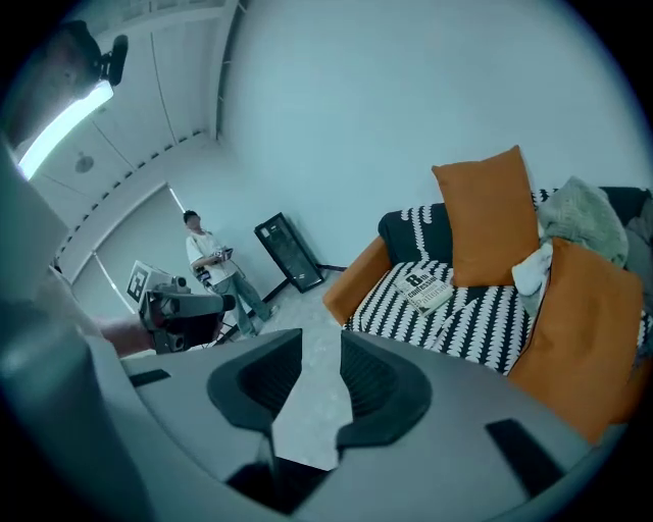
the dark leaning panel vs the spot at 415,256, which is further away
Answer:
dark leaning panel
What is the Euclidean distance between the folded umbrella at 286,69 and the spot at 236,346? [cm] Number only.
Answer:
Not in the image.
